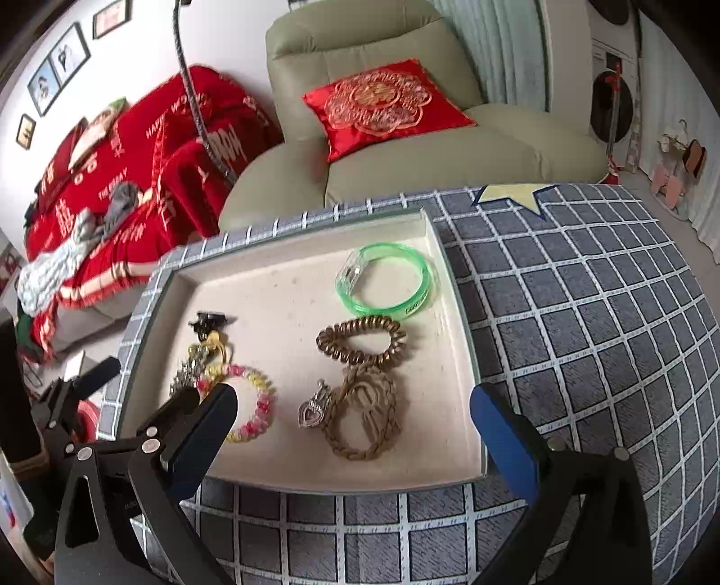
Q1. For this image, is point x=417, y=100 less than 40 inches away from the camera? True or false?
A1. True

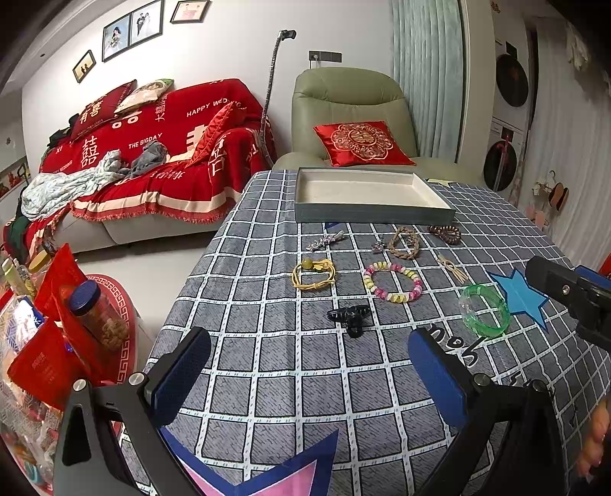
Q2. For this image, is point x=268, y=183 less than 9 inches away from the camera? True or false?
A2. False

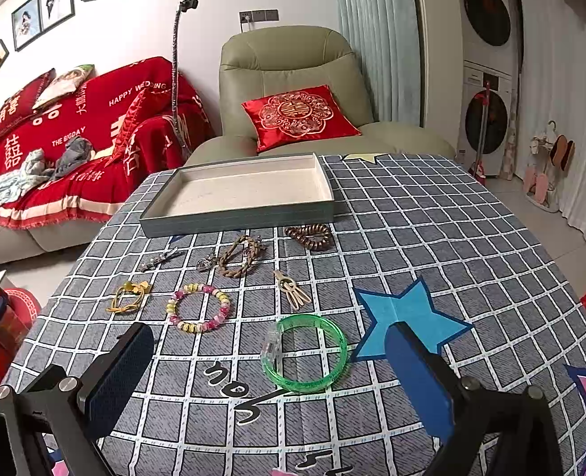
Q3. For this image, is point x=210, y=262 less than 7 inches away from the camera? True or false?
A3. False

